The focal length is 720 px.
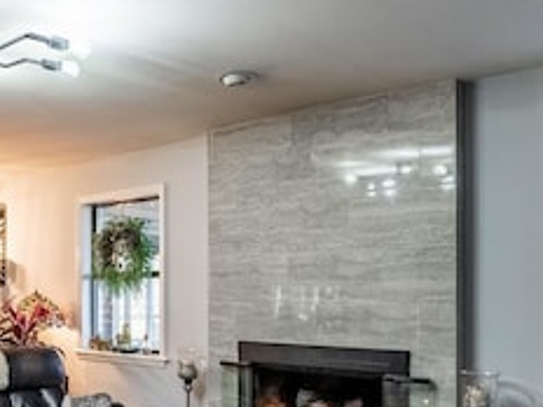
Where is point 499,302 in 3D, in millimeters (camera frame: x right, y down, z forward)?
(1153, 530, 3834)

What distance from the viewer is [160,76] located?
12.3 feet

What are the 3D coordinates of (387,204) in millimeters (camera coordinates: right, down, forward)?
(621, 26, 4138)

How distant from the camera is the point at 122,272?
5456 millimetres

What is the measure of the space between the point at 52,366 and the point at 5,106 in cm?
175

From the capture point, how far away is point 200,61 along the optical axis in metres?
3.56

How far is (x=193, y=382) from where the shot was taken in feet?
15.9

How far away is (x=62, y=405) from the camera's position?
180 inches

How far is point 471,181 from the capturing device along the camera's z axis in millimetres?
3980

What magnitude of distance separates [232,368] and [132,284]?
121 centimetres

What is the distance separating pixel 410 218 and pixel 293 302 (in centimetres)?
91

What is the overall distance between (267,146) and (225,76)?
99 centimetres

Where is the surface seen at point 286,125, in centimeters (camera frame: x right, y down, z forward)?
(7, -47, 463)

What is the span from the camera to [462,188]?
3.94 meters

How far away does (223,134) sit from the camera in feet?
16.2

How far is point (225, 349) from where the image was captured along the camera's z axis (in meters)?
4.78

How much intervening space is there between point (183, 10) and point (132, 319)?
3.20m

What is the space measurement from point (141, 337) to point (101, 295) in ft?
1.87
